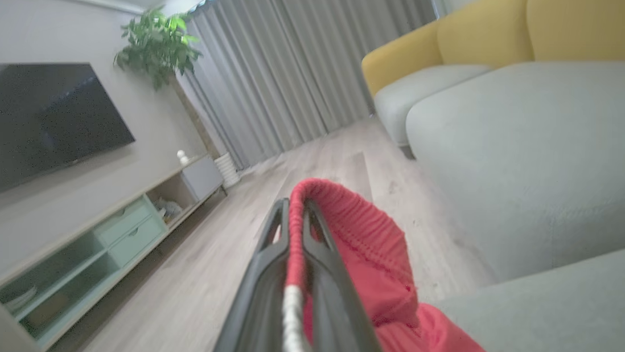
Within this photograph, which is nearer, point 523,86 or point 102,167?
point 523,86

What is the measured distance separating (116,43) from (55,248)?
2.240 meters

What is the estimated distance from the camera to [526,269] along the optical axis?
0.470 metres

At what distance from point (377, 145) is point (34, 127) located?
7.705 ft

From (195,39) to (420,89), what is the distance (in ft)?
8.469

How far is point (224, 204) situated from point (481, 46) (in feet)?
7.534

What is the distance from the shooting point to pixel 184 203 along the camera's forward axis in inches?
95.36

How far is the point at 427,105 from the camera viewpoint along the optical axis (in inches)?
48.72

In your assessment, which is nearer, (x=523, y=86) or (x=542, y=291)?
(x=542, y=291)

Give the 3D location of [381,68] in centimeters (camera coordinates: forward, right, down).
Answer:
(256.9, 61.7, -96.9)

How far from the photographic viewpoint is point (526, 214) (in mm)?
465

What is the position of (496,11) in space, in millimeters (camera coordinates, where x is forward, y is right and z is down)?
(1434, 917, -825)

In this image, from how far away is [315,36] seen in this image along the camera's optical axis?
3309mm

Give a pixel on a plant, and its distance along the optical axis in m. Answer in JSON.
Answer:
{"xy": [157, 41], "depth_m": 2.556}

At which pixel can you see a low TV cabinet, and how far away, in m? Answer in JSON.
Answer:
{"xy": [101, 252], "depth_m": 1.502}

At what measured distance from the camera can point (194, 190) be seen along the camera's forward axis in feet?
7.891

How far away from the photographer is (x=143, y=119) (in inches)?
102.95

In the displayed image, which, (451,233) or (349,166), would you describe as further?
(349,166)

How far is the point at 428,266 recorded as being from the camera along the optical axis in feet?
2.945
